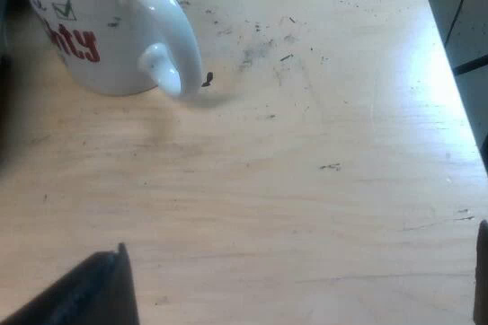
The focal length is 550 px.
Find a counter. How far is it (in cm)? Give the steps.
Location: (315, 166)
Edges: (5, 158), (479, 158)
Size in pixels = 479 - 5 = 474 px
Physical size: about 28.1 cm
Depth = focal length * physical size / size in pixels = 550 * 28.1 / 474 = 32.6 cm
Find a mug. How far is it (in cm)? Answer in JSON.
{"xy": [81, 23], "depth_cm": 30.1}
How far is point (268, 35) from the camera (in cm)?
38.4
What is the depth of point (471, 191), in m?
0.313
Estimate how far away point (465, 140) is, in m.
0.332
